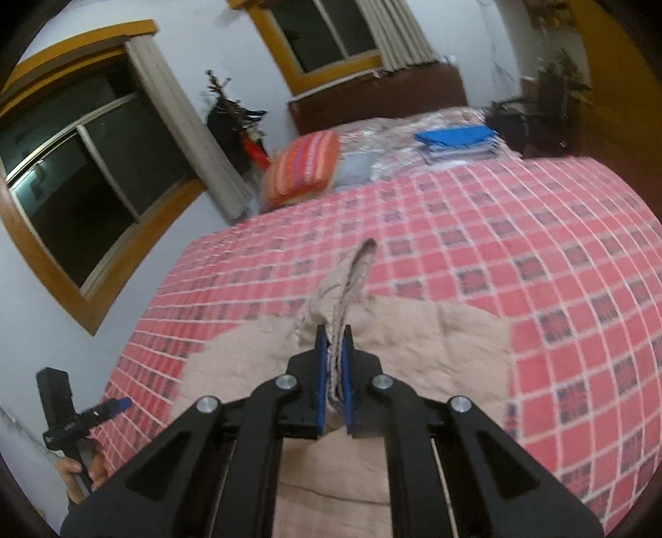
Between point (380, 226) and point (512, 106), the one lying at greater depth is point (512, 106).
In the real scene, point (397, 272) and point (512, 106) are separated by 2242 millimetres, point to point.
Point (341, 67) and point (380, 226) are 2469 millimetres apart.
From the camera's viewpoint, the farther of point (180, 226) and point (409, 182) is point (180, 226).
